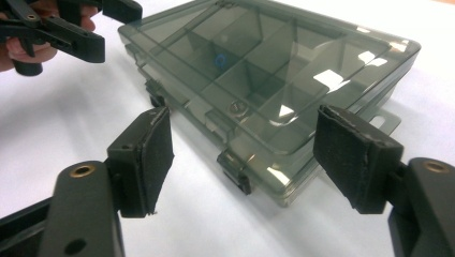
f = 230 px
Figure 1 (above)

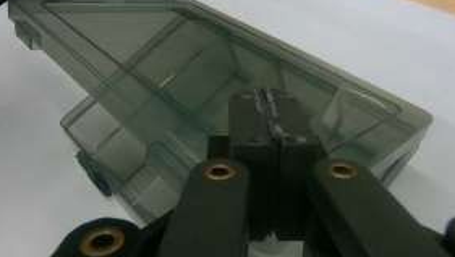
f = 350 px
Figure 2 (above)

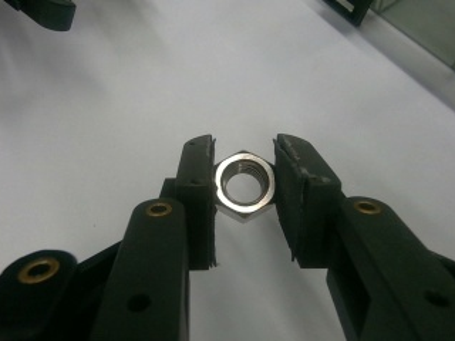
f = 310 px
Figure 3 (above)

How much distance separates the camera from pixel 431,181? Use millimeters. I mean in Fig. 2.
204 millimetres
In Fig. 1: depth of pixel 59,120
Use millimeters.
286 millimetres
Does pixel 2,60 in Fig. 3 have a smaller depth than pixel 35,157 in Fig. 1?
Yes
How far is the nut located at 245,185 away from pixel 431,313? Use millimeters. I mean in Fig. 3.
86 millimetres
